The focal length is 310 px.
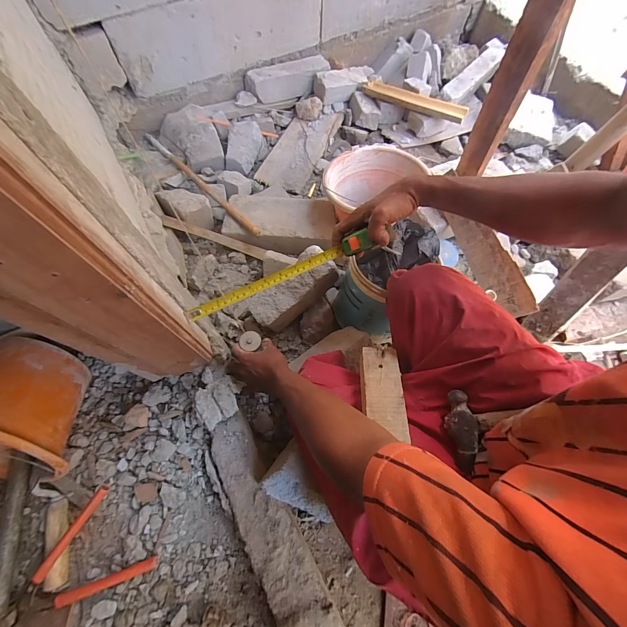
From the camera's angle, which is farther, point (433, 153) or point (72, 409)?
point (433, 153)

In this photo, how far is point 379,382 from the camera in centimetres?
43.9

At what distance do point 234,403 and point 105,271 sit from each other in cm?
36.9

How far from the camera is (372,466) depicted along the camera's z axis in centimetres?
24.7

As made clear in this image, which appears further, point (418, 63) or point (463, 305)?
point (418, 63)

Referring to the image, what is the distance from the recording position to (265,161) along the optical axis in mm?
925

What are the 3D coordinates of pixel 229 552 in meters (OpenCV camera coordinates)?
(-0.144, 0.412, 0.526)

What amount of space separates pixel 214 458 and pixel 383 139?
1048 mm

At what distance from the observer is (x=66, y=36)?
69.4cm

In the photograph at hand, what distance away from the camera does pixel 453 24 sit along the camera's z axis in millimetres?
1177

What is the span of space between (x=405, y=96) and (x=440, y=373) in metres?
0.940

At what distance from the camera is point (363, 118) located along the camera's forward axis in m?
1.001

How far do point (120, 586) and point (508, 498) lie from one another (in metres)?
0.640

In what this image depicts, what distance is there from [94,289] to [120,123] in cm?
90.7

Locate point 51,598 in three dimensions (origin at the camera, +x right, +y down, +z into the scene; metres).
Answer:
(-0.421, 0.457, 0.490)

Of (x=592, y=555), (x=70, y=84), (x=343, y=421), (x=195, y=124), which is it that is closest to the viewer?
(x=592, y=555)

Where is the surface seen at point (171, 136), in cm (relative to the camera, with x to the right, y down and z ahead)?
(-41.4, -51.7, 89.3)

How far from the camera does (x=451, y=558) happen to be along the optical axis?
6.34 inches

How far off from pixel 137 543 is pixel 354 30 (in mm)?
1493

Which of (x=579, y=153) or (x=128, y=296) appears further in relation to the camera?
(x=579, y=153)

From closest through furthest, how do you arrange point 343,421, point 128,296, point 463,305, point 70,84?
point 128,296, point 343,421, point 463,305, point 70,84

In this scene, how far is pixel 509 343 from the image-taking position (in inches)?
15.58

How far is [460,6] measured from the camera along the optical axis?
113.8cm
